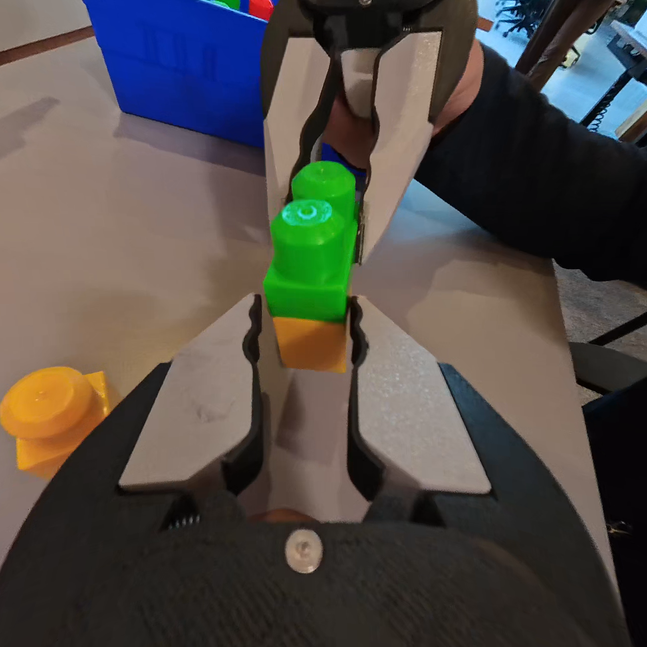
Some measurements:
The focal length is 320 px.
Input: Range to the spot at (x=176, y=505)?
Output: 5.8 cm
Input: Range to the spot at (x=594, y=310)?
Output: 171.0 cm
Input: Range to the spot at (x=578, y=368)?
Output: 50.9 cm
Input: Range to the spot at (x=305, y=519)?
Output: 16.1 cm
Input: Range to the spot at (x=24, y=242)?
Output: 19.9 cm
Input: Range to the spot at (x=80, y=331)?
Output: 17.9 cm
